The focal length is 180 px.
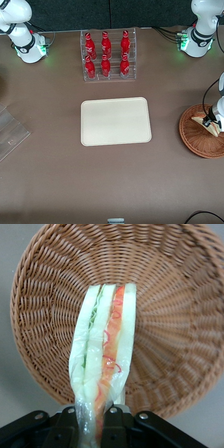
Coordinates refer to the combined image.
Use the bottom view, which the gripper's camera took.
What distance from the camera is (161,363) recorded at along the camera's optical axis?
0.894 ft

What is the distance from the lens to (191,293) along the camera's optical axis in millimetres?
245

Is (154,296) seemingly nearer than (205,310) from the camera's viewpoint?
No

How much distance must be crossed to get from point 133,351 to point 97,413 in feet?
0.55

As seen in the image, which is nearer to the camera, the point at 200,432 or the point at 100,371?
the point at 100,371

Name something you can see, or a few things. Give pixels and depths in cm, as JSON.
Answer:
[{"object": "basket", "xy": [194, 317], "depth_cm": 24.9}, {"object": "sandwich", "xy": [103, 364], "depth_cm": 13.3}]

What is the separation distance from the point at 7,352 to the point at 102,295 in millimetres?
255

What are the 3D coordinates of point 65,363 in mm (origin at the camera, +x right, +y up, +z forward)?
(-77, -46, 298)

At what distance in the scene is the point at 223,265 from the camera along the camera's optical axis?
0.19 m

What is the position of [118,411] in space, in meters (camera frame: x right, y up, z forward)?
(0.004, -0.049, 0.115)

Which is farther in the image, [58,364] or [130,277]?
[58,364]

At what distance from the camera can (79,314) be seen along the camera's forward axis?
0.16m

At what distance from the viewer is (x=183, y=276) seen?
24.2 cm

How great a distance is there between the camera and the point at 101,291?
0.576 ft

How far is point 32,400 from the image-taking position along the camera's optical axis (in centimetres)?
34.5

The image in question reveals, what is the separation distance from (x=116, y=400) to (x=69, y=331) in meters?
0.18

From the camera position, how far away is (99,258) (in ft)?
0.84

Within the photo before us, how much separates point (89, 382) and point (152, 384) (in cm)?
17.8
